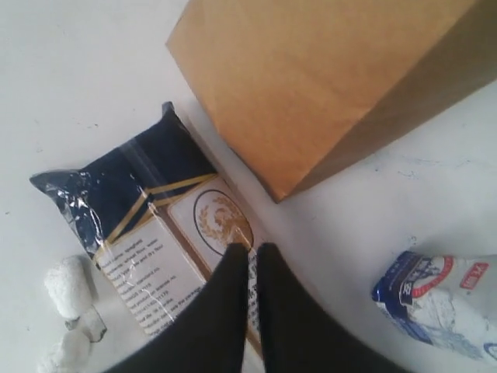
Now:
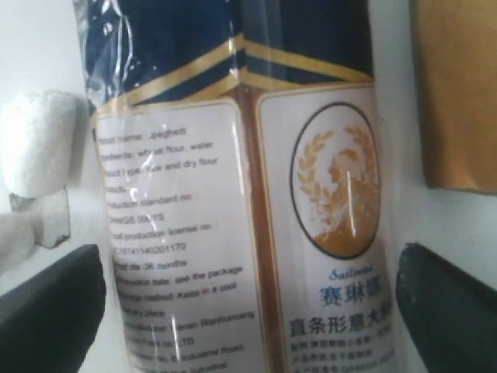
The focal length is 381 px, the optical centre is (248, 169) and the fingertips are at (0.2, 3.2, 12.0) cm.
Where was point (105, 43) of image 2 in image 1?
[86, 222]
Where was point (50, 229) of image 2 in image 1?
[94, 331]
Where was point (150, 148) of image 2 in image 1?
[129, 256]
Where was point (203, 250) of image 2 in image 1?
[177, 289]
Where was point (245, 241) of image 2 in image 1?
[194, 273]
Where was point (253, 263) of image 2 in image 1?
[203, 281]
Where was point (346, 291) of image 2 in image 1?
[252, 269]
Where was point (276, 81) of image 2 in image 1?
[171, 198]
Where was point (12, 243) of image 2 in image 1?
[79, 345]
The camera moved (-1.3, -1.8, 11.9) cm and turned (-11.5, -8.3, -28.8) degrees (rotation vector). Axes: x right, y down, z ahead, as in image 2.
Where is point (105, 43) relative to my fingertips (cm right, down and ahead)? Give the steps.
In image 1: (86, 222)
Lens distortion: small
With the camera's turn undone = (86, 222) rotated by (11.5, 8.3, 28.8) degrees = (158, 79)
Parallax in x = 158 − 105 = 53 px
Pixels from centre = 158 − 248 = -90 px
Depth = (focal length × move right − pixels from centre × move ahead) ÷ parallax = (381 × (-1.3) − (-90) × 11.9) ÷ 53 = (-495.3 − (-1071)) ÷ 53 = 575.7 ÷ 53 = 10.9 cm
Right of the camera = (x − centre x) × depth ÷ focal length = (105 − 248) × 10.9 ÷ 381 = -4.1 cm
Down from the camera = (y − centre y) × depth ÷ focal length = (43 − 169) × 10.9 ÷ 381 = -3.6 cm
From the fingertips = (right, down, depth) − fingertips = (-4.1, -3.6, 10.9) − (0.2, 3.2, 12.0) = (-4.3, -6.8, -1.1) cm
Between the fingers? no
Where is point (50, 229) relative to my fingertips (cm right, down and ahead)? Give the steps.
In image 1: (94, 331)
Lens distortion: small
With the camera's turn undone = (94, 331) rotated by (11.5, 8.3, 28.8) degrees = (123, 173)
Parallax in x = 123 − 50 = 73 px
Pixels from centre = 123 − 248 = -125 px
Depth = (focal length × move right − pixels from centre × move ahead) ÷ parallax = (381 × (-1.3) − (-125) × 11.9) ÷ 73 = (-495.3 − (-1487.5)) ÷ 73 = 992.2 ÷ 73 = 13.6 cm
Right of the camera = (x − centre x) × depth ÷ focal length = (50 − 248) × 13.6 ÷ 381 = -7.1 cm
Down from the camera = (y − centre y) × depth ÷ focal length = (229 − 169) × 13.6 ÷ 381 = 2.1 cm
From the fingertips = (right, down, depth) − fingertips = (-7.1, 2.1, 13.6) − (0.2, 3.2, 12.0) = (-7.3, -1.1, 1.6) cm
Between the fingers? no
